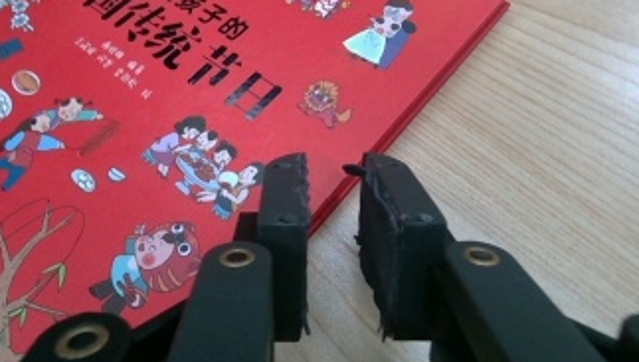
Q: Say the depth of the point at <266, 254>. Measure in inches. A rough figure will do. Digits only.
A: 3
Q: What's the spatial distance between the point at <141, 54> and the point at <101, 34>, in inches? A rough figure will do. Digits only.
A: 1
Q: Compute the depth of the red book seen at <125, 93> in camera coordinates. Measure in inches. A rough figure will do. Digits only.
A: 5
Q: camera to the point at <493, 287> longer than camera to the point at <109, 70>?
A: No
